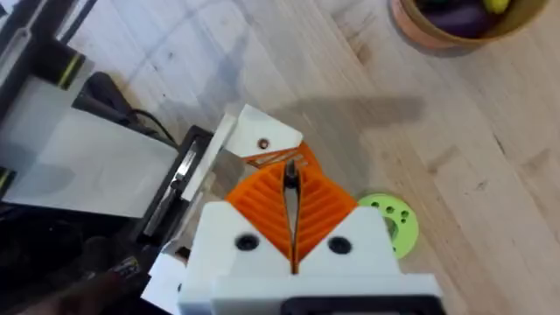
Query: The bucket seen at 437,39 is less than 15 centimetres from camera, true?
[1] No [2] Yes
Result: 1
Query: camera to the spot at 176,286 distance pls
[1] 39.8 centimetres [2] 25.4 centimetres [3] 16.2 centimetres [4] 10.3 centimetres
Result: 2
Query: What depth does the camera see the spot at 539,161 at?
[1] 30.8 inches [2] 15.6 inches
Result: 2
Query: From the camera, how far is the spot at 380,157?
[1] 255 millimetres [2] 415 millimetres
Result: 2
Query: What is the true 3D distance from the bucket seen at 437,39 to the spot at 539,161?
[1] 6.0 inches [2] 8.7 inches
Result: 2
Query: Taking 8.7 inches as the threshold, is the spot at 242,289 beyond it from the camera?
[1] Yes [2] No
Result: 2
